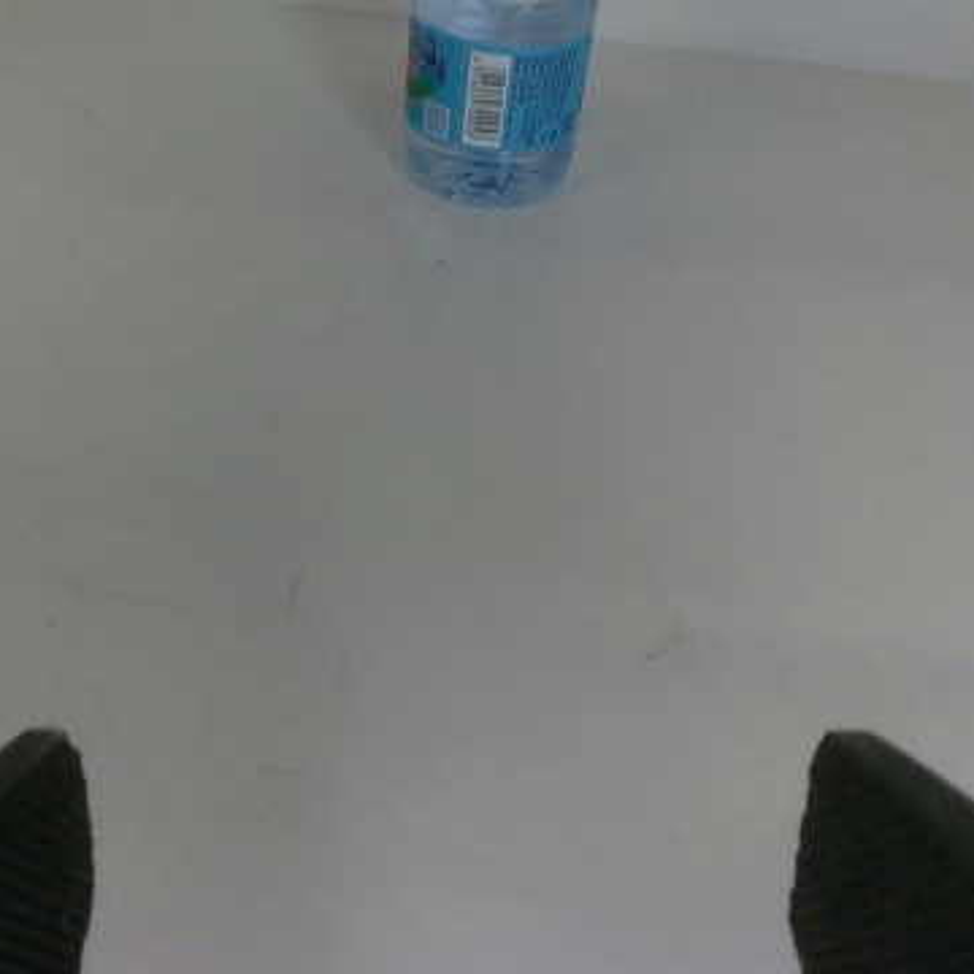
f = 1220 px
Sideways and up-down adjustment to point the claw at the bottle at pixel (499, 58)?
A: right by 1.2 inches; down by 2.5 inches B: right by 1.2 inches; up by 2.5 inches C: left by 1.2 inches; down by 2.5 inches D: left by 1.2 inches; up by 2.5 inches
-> B
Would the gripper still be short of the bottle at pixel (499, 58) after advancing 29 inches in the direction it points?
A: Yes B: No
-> B
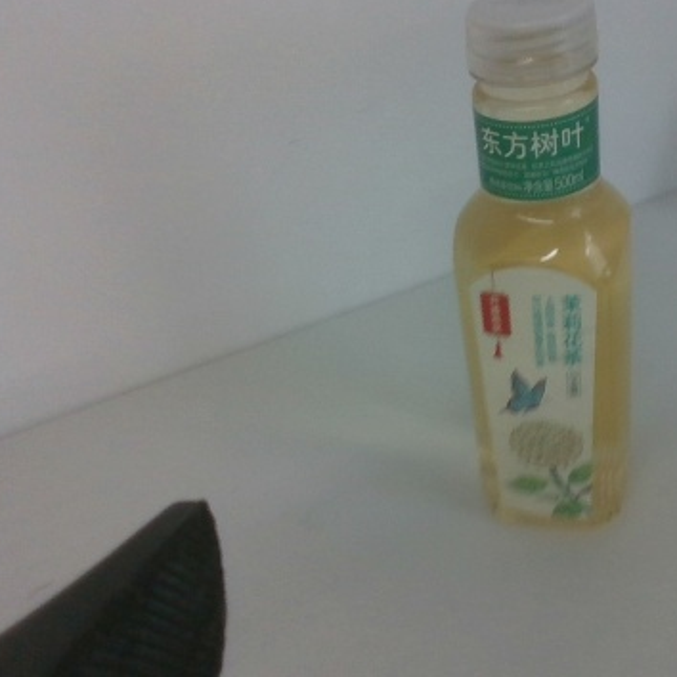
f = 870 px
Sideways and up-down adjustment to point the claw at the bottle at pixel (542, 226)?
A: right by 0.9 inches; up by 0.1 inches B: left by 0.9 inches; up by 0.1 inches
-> A
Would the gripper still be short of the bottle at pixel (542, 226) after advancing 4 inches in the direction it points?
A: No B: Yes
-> B
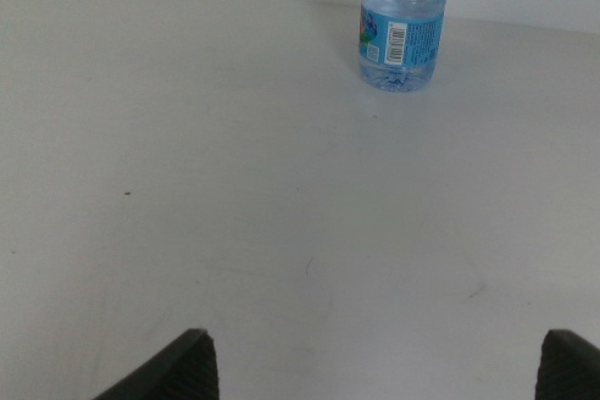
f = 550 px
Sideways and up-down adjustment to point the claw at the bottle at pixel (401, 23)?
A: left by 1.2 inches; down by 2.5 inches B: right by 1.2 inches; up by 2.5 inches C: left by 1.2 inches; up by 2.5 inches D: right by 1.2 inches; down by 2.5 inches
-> B
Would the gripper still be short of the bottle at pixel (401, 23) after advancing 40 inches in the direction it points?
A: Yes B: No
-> B
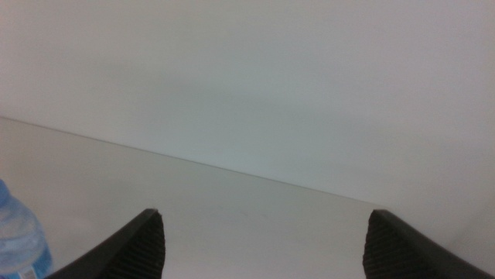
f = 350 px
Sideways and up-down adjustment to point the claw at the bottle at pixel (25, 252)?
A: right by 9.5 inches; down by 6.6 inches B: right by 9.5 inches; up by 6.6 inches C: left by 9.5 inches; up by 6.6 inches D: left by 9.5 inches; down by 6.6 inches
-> D
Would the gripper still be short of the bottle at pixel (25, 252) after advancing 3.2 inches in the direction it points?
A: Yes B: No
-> A
